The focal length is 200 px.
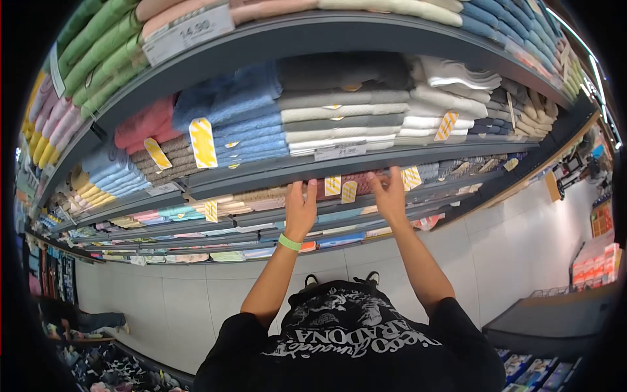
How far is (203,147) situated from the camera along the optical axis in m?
0.269

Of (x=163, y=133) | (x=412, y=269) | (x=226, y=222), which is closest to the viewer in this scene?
(x=163, y=133)

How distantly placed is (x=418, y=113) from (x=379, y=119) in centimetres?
8.1

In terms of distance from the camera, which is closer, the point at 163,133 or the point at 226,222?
the point at 163,133

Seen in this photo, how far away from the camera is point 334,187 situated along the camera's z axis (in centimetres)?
48.1

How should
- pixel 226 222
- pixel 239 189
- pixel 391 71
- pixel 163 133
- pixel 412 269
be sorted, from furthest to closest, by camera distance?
pixel 226 222 → pixel 239 189 → pixel 412 269 → pixel 163 133 → pixel 391 71

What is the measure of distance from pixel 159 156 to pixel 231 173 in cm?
16.9

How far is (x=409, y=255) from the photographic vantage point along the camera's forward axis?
1.304ft

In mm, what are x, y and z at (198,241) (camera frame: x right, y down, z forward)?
(-641, 230, 890)

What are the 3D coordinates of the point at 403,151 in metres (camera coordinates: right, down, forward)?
(0.183, -0.102, 0.414)

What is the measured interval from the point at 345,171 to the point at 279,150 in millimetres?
162

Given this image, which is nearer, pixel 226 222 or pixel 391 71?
pixel 391 71

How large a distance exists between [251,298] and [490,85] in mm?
627

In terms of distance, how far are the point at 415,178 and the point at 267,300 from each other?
483 millimetres

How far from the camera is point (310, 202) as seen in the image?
1.362 feet

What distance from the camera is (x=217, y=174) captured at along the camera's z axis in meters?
0.391

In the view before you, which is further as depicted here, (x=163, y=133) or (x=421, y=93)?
(x=163, y=133)

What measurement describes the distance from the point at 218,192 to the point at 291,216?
19.3cm

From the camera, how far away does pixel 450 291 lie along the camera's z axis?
13.06 inches

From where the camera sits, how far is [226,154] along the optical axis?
349 millimetres

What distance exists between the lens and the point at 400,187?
1.364ft

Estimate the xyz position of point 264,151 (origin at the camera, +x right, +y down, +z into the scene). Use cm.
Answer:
(-10.8, -8.7, 36.6)

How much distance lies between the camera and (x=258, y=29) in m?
0.129
